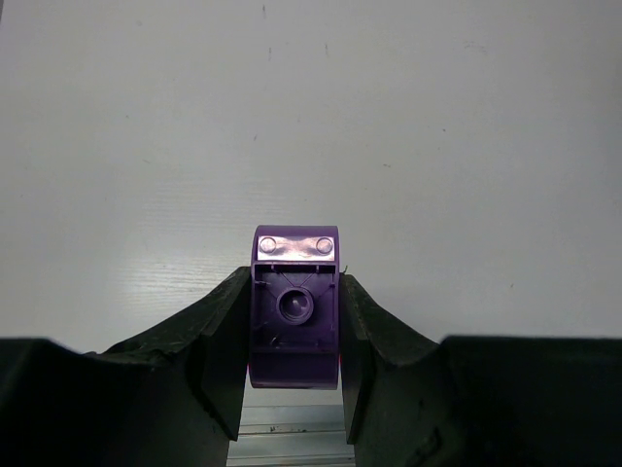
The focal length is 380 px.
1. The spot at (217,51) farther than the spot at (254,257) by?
About 28.8 centimetres
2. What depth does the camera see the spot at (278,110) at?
About 41.4 centimetres
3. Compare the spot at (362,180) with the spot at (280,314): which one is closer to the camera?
The spot at (280,314)
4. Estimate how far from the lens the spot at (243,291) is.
About 12.3 centimetres
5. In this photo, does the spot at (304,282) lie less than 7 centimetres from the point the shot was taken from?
No
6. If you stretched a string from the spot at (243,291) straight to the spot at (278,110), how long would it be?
About 33.1 centimetres
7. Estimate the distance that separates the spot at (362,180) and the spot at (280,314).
About 29.0 centimetres
